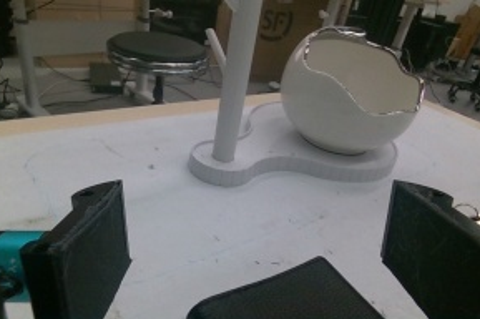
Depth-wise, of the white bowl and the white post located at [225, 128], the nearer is the white post.
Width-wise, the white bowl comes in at 125 mm.
